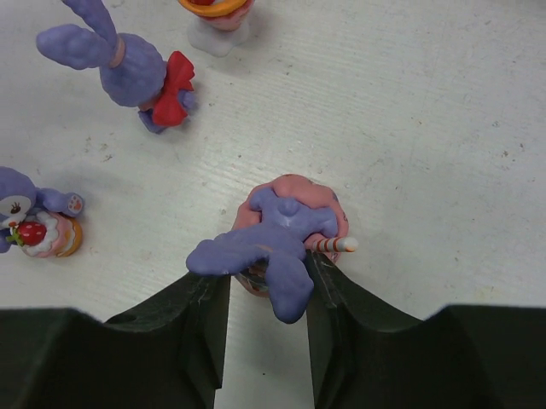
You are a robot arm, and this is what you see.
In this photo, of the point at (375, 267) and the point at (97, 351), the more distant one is the point at (375, 267).
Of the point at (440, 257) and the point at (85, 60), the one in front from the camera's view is the point at (85, 60).
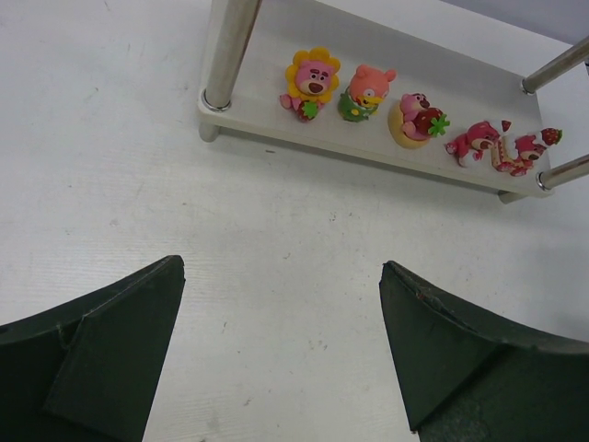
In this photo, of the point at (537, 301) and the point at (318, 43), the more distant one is the point at (537, 301).
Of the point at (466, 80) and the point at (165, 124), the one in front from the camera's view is the point at (165, 124).
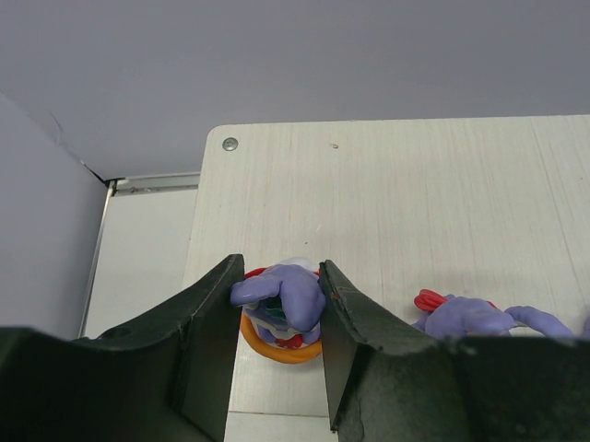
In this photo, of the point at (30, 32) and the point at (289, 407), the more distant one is the point at (30, 32).
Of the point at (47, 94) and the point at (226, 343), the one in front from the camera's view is the point at (226, 343).
